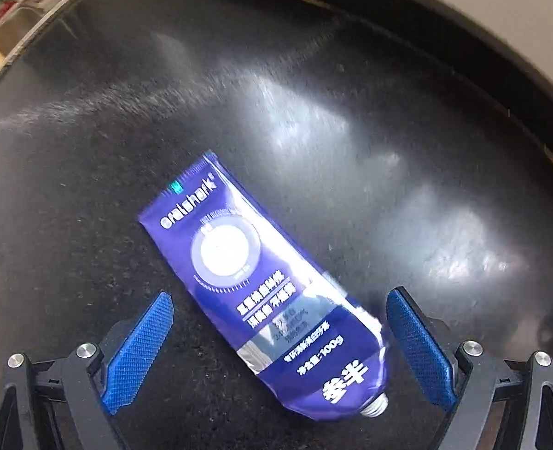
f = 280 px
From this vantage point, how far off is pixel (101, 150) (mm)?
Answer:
around 158 mm
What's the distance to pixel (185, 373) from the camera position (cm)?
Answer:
around 12.6 cm
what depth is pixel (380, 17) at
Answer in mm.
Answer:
around 168 mm
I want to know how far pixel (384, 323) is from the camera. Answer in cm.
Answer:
around 12.5 cm
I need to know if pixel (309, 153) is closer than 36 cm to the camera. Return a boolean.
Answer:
true
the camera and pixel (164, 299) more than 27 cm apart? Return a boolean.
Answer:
false
